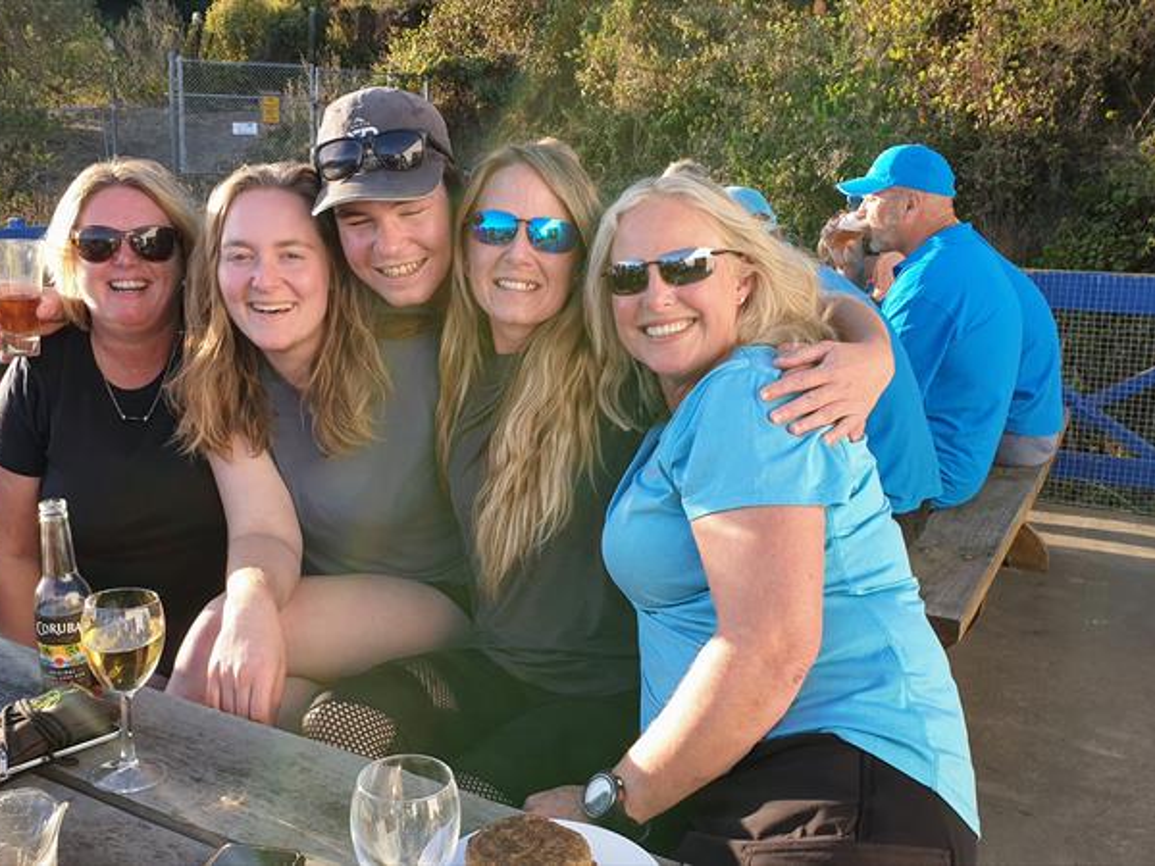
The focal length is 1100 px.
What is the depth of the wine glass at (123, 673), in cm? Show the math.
Edges: (123, 587), (123, 795)
True span ≈ 29.7 cm
Apparent span = 795 - 587 = 208 px
Depth = focal length * true span / apparent span = 1100 * 29.7 / 208 = 157.1 cm
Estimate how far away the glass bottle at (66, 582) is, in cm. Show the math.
Edges: (57, 499), (66, 685)
True span ≈ 30.3 cm
Apparent span = sqrt((66 - 57)^2 + (685 - 499)^2) = 186 px
Depth = focal length * true span / apparent span = 1100 * 30.3 / 186 = 179.2 cm
